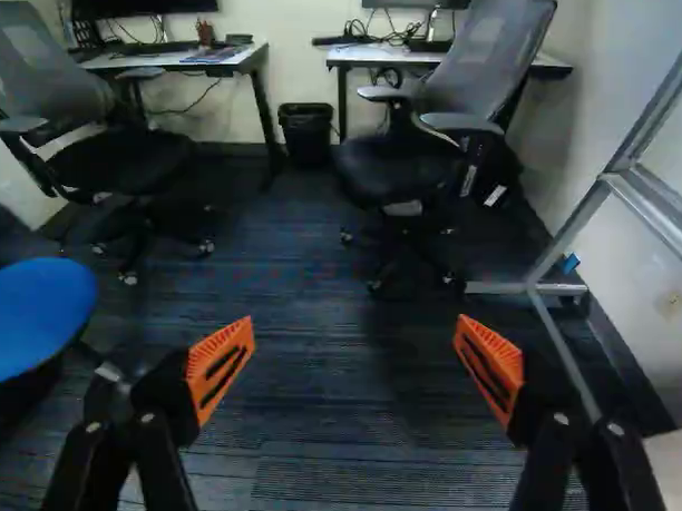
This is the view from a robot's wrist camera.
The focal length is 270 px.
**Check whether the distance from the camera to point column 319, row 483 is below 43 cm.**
no

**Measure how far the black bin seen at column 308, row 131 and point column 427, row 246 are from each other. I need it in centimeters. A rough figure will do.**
~115 cm

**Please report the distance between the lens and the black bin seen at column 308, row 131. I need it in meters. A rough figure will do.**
~1.87 m

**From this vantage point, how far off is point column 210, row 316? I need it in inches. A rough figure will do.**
~47 in

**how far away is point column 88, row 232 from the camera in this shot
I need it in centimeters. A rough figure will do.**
~157 cm

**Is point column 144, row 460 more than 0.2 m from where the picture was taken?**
no

